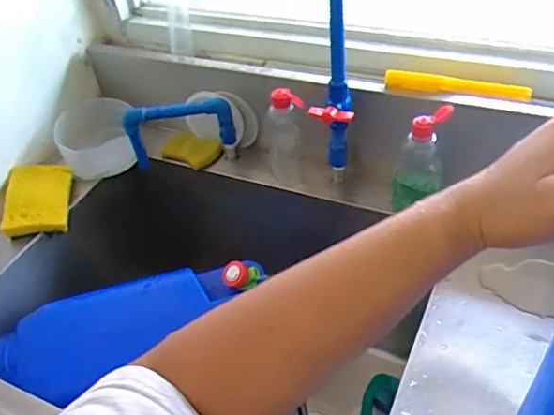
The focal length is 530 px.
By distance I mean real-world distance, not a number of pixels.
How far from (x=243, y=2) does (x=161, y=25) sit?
0.967 feet

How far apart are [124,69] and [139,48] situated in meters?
0.052

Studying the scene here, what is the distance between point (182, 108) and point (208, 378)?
2.143 feet

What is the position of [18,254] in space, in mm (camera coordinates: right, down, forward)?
(-402, 73, 816)

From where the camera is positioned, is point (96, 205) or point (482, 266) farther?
point (96, 205)

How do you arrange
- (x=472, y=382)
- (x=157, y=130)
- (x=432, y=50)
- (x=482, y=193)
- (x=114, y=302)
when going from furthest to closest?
(x=157, y=130), (x=432, y=50), (x=114, y=302), (x=472, y=382), (x=482, y=193)

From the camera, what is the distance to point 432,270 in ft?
1.053

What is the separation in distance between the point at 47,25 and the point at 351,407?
860 mm

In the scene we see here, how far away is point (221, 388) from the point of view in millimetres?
297

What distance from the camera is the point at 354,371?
3.279ft

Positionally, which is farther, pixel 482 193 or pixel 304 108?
pixel 304 108

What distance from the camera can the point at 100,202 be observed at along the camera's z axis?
0.936m

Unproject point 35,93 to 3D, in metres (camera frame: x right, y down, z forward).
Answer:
(-0.419, -0.197, 0.931)

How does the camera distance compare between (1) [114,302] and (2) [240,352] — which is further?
(1) [114,302]

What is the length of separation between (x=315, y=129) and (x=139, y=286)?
14.27 inches

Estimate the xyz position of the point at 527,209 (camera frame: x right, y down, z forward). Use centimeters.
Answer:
(12.8, 0.1, 26.9)

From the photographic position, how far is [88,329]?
77.6cm

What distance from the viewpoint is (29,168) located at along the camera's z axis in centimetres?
89.3

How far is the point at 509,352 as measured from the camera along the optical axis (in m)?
0.624

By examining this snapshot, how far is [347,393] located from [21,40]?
32.27 inches

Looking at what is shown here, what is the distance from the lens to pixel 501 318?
657 mm

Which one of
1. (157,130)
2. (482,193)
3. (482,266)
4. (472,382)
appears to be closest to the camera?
(482,193)

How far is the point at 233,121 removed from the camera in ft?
2.968
